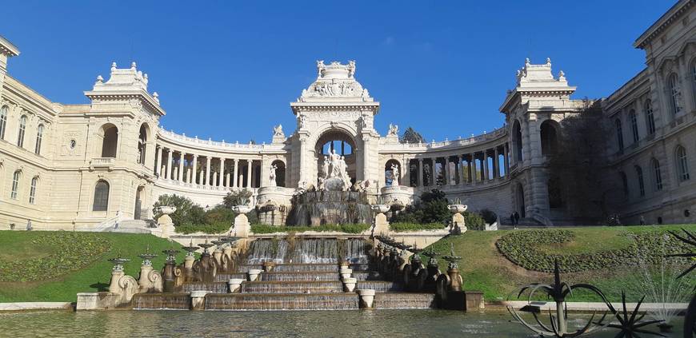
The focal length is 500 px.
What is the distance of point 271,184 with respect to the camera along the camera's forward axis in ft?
211

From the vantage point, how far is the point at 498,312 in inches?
685

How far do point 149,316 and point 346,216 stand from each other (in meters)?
31.9

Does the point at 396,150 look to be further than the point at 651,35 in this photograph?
Yes

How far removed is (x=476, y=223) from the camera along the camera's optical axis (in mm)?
44625

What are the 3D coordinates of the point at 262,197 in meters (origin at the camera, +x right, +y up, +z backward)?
(-10.95, -3.67, -63.59)

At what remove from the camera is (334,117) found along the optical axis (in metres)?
74.0

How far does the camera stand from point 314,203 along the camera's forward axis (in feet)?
161

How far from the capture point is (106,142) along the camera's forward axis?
200ft

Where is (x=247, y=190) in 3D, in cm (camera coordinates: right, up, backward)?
(-1403, -302, -6981)

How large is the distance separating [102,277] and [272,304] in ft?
38.0

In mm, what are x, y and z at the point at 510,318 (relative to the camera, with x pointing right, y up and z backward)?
(4938, -4537, -15148)

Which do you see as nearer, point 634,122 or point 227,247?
point 227,247

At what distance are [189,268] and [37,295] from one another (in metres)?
6.46

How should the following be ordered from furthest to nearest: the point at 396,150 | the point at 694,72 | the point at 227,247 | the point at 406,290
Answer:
1. the point at 396,150
2. the point at 694,72
3. the point at 227,247
4. the point at 406,290

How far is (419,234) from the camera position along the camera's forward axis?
37.2 metres

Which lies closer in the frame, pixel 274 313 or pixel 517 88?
pixel 274 313

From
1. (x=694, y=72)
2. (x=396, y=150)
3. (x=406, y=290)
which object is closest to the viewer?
(x=406, y=290)

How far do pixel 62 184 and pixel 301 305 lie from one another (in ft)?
156

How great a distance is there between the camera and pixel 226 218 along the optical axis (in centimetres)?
5497

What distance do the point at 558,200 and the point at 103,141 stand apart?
173ft

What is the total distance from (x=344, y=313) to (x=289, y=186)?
2292 inches

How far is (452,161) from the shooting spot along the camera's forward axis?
77.2 m
